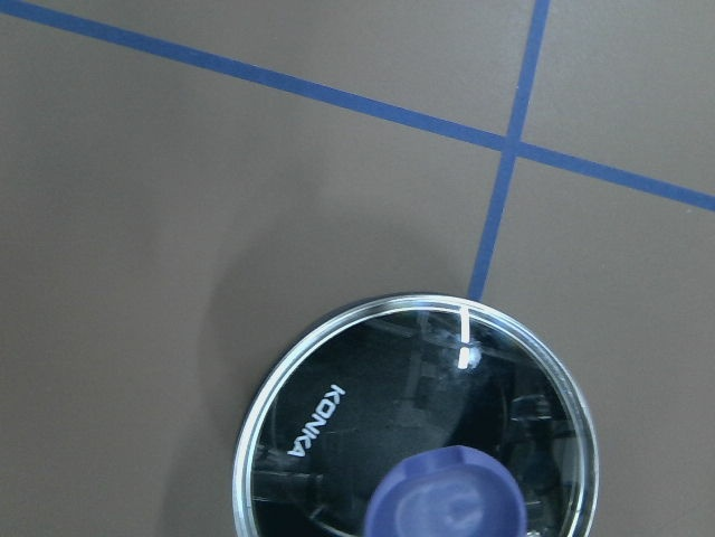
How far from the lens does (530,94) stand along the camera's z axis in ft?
1.13

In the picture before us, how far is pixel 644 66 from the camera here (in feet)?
1.15

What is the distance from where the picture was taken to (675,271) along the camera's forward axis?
354mm

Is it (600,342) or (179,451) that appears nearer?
(179,451)

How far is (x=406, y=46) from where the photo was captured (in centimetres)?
33.4

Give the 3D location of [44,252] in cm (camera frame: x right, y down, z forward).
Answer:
(-18.9, -1.1, 31.3)

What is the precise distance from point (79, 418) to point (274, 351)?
124 millimetres

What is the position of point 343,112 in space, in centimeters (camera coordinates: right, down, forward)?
(-0.9, -10.1, 33.1)

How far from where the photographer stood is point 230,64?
323 millimetres

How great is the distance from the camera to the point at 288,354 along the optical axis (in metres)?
0.24

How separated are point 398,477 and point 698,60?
0.35 m

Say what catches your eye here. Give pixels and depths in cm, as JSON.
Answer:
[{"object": "knob", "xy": [447, 497], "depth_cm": 20.0}]

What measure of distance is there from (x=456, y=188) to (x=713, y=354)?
0.21 metres

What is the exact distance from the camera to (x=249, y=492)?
0.24 meters

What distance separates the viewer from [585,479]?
25.7cm

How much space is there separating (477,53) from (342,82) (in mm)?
91

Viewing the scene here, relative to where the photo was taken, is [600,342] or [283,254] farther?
[600,342]
